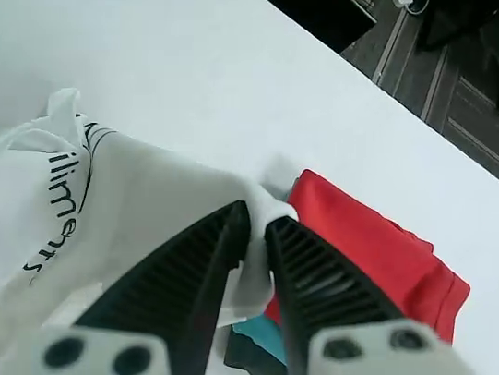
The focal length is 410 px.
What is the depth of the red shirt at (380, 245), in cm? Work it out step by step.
True span ≈ 17.7 cm
Endpoints: (300, 174), (457, 313)
Span in pixels = √((457 − 300)² + (313 − 174)²) = 210 px
Depth = focal length × true span ÷ span in pixels = 410 × 17.7 ÷ 210 = 34.6 cm
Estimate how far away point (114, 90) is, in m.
0.361
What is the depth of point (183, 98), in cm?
38.5
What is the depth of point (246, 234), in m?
0.135
